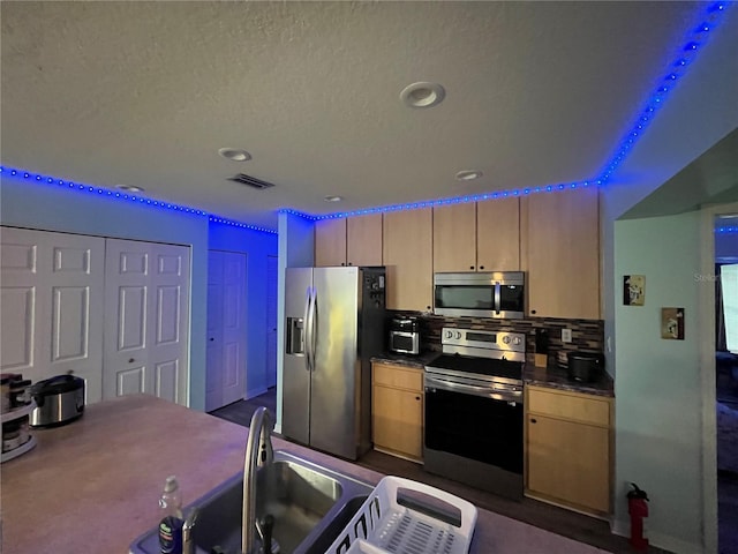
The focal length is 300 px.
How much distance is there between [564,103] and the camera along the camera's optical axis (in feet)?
4.30

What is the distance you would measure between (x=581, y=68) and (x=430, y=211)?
191 centimetres

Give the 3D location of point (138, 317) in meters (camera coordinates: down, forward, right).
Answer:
(0.40, 2.95, -2.25)

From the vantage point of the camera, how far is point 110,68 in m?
1.11

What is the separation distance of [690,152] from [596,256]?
145 centimetres

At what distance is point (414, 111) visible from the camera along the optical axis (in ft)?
4.52

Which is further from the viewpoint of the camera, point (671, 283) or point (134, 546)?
point (671, 283)

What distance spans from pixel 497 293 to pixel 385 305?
1.11 meters

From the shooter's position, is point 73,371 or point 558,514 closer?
point 558,514

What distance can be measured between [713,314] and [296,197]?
9.88 ft

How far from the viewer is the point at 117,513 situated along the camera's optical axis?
925 mm

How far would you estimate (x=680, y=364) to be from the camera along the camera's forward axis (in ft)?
6.00

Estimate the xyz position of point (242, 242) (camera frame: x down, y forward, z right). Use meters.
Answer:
(-0.48, 4.21, -1.77)

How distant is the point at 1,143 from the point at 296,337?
241cm

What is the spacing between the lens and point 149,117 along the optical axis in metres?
1.43

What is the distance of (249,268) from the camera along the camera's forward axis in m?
4.32

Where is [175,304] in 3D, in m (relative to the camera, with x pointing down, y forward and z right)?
(0.29, 3.25, -2.08)

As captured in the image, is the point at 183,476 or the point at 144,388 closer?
the point at 183,476

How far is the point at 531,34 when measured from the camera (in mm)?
961

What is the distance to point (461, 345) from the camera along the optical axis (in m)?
2.95

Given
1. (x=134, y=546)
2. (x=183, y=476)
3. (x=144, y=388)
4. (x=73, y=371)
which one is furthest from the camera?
(x=144, y=388)

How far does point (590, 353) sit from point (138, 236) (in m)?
4.17

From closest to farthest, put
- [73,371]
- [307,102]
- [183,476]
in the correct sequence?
[183,476] < [307,102] < [73,371]
